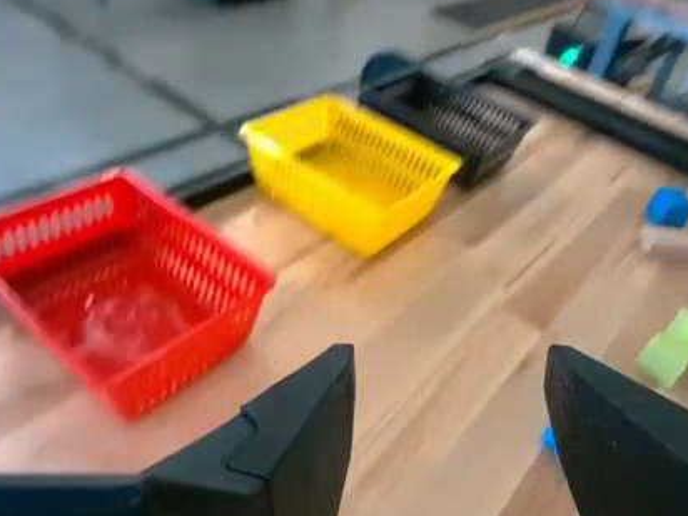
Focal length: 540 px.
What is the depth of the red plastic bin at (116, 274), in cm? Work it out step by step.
True size: about 15.1 cm
Edges: (42, 199), (214, 363)
Apparent size = sqrt((214 - 42)^2 + (363 - 199)^2) = 238 px
Depth = focal length * true size / apparent size = 540 * 15.1 / 238 = 34.3 cm
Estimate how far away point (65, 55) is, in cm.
236.7
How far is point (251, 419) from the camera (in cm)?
7.2
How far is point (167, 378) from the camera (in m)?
0.300
